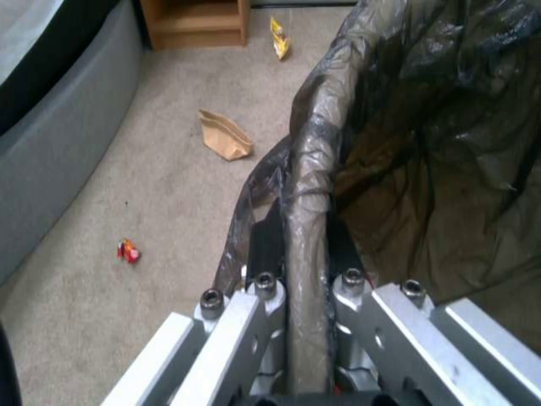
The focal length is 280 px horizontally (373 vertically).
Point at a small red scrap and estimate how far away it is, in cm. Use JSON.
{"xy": [127, 251], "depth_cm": 65.2}
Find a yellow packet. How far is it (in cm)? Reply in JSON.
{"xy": [280, 41], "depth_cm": 110.5}
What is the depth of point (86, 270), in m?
0.64
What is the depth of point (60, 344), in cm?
56.2
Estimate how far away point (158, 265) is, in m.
0.65
